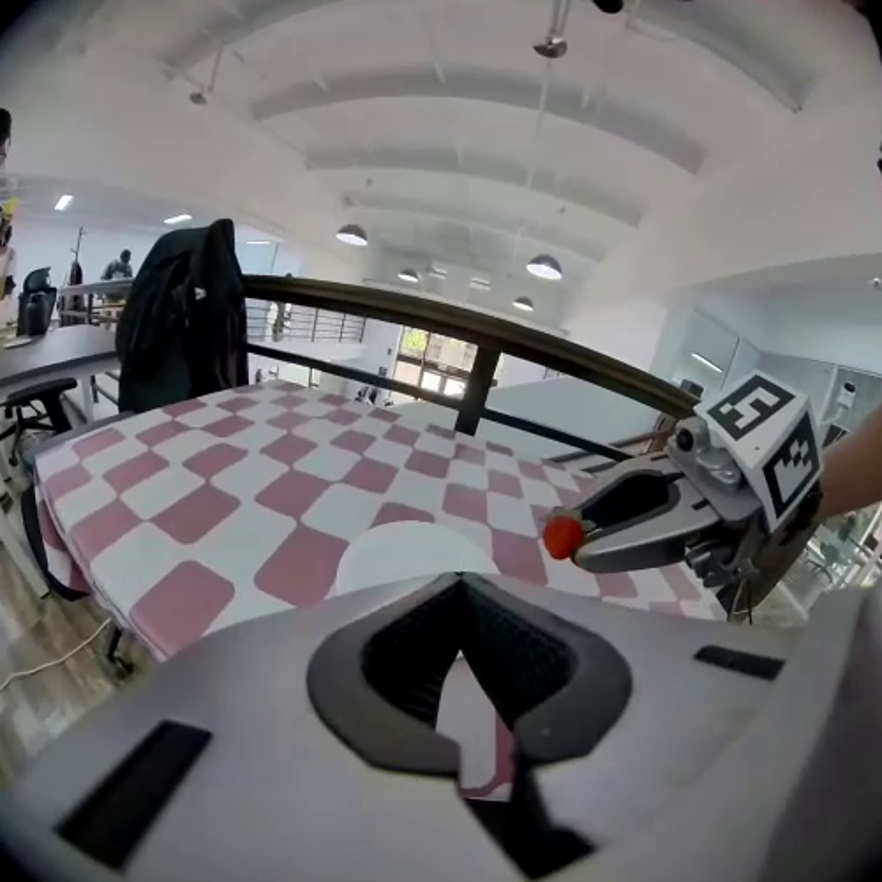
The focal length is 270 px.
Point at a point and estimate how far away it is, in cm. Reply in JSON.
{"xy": [461, 586], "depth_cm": 10.1}
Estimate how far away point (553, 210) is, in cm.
292.6
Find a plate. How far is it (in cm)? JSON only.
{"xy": [410, 558], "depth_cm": 24.5}
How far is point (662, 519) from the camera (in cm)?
14.9
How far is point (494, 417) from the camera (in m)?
0.68
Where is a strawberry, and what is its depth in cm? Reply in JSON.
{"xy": [565, 533], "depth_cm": 17.6}
